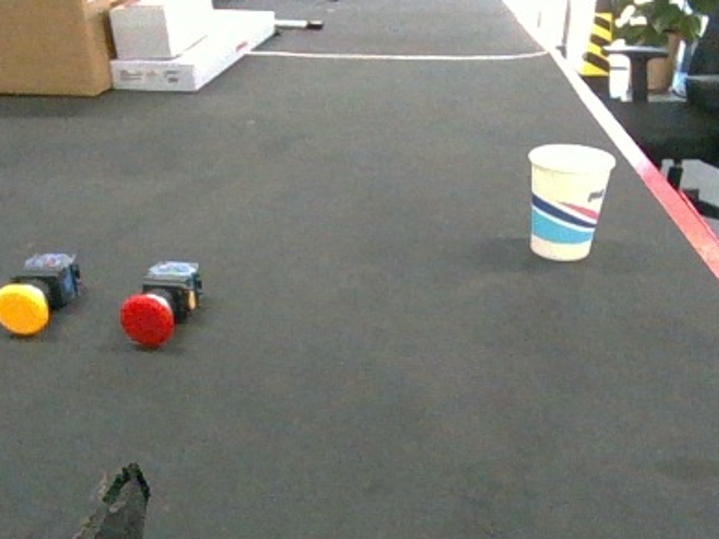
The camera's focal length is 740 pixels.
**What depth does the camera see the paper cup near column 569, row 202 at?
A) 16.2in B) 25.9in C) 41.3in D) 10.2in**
B

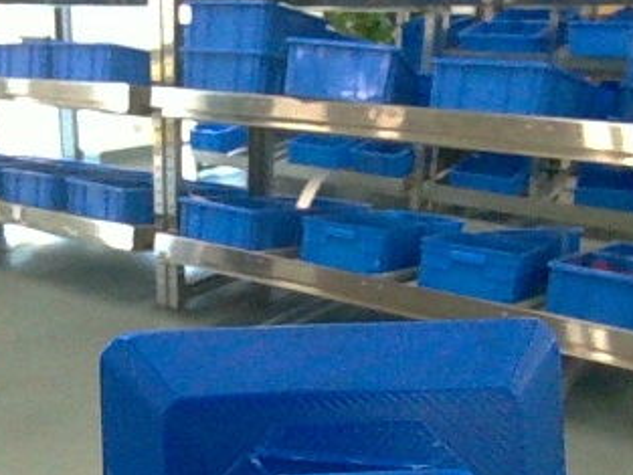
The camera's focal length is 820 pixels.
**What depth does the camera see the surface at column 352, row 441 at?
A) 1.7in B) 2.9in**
B

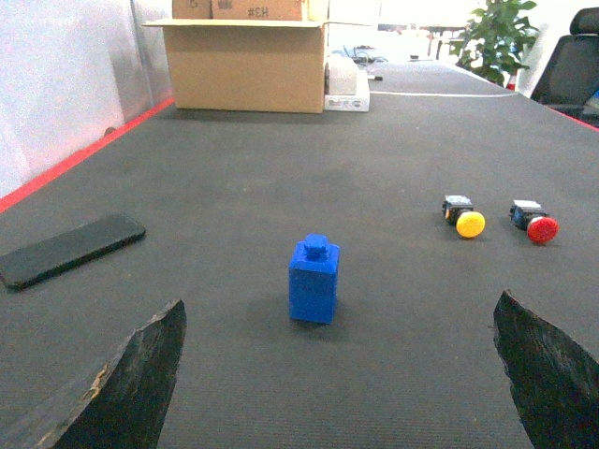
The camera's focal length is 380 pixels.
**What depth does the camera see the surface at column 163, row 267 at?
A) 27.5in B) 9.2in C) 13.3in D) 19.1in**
D

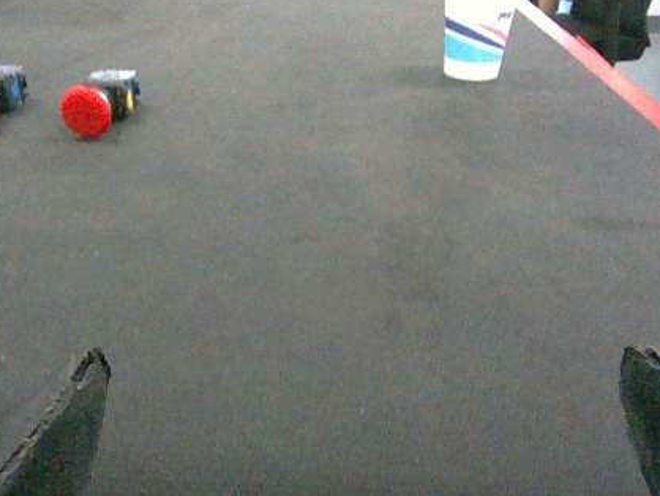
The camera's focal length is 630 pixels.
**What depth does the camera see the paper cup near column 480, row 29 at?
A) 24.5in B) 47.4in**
A

